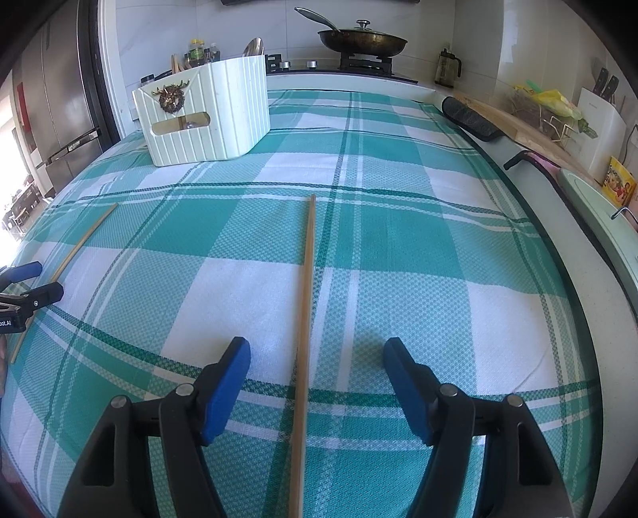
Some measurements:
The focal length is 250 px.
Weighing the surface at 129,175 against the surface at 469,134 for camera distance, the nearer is the surface at 129,175.
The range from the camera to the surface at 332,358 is 11.7 cm.
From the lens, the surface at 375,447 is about 8.8 cm away.
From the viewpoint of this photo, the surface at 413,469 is 7.9 cm away.
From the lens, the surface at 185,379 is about 10.7 cm away.
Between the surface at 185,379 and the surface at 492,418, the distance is 13.8 cm.
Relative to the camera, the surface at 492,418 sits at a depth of 5.6 cm.
